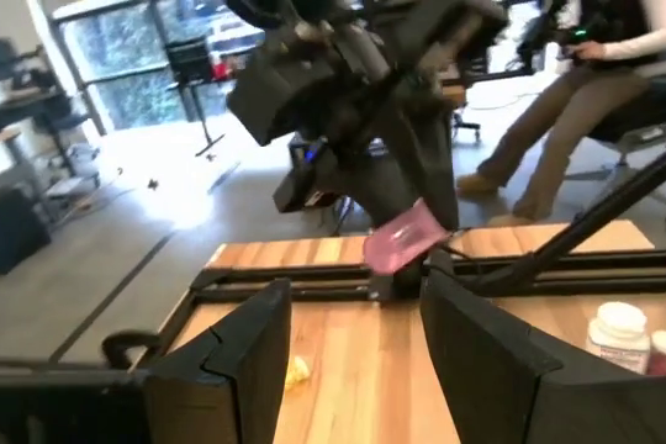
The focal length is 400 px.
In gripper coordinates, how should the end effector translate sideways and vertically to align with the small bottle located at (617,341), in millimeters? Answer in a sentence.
Shift 290 millimeters right and 190 millimeters down.
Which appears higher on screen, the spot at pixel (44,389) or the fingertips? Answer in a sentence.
The fingertips are higher in the picture.
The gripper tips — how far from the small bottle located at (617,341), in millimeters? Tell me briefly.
421 millimeters.
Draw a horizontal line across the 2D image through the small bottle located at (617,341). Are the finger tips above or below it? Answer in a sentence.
In the 2D image, the finger tips are above the small bottle located at (617,341).
